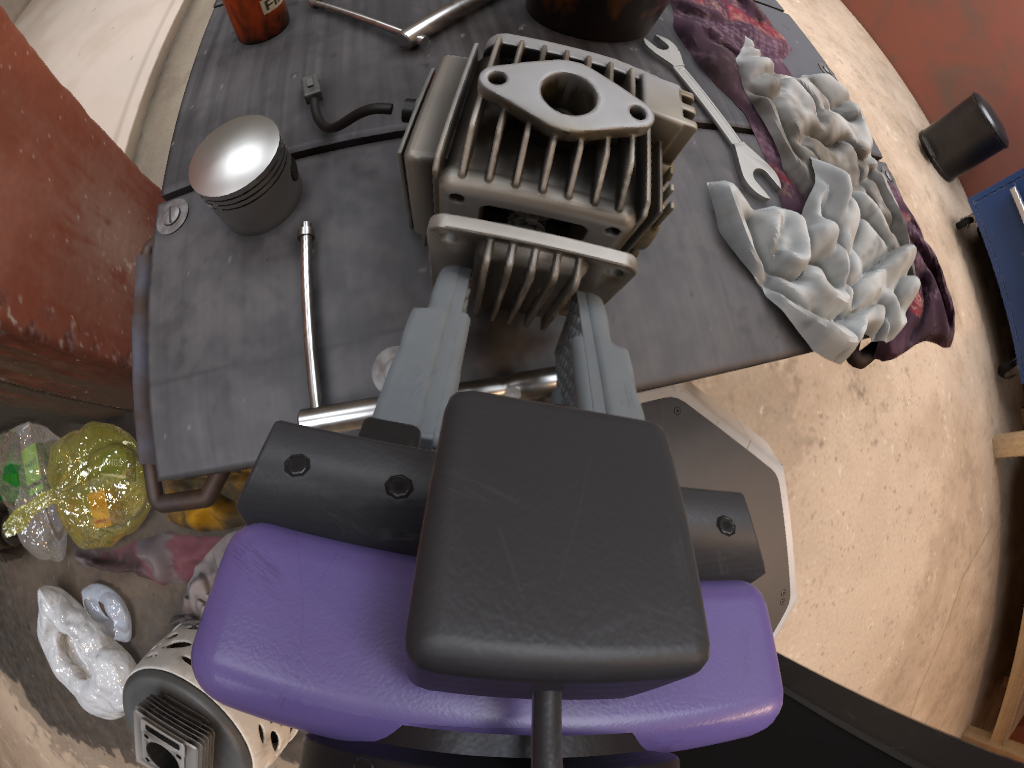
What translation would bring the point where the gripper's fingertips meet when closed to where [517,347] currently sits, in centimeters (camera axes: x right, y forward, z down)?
(0.1, 4.4, 0.9)

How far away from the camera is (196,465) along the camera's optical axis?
6.73 inches

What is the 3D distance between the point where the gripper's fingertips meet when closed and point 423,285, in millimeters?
64

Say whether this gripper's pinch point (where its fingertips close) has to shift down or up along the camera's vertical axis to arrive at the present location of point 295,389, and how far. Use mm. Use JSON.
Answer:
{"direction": "down", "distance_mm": 29}

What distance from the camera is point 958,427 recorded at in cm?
81.6

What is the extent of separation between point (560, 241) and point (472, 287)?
0.046 m

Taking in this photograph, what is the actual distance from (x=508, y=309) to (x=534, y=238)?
0.050 metres

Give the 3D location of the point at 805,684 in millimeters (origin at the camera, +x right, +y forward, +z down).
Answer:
(232, 234, 238)

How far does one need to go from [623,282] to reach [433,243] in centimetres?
6.4

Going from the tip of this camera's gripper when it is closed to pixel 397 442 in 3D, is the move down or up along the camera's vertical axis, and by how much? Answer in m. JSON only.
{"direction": "down", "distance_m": 0.038}

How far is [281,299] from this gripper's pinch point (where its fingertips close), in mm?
118

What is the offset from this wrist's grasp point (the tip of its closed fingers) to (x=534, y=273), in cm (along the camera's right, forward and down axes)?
(0.5, -2.8, -0.7)

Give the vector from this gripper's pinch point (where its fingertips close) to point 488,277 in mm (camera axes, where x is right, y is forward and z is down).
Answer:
(-9, -12, -10)

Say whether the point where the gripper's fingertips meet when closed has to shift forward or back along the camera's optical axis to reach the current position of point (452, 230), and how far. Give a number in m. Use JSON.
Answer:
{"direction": "back", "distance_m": 0.031}

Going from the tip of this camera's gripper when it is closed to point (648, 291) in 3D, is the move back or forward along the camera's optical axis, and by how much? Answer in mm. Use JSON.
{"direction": "forward", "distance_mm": 58}

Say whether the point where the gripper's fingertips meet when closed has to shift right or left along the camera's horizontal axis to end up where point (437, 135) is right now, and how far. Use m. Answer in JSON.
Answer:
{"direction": "left", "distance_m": 0.028}

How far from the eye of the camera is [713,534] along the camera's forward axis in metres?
0.073

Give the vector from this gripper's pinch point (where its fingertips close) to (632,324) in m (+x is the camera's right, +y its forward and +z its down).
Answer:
(0.058, 0.054, -0.003)

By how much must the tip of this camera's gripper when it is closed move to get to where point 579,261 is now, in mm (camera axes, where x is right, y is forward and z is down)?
(19, -27, -11)

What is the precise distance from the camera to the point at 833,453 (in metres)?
0.723
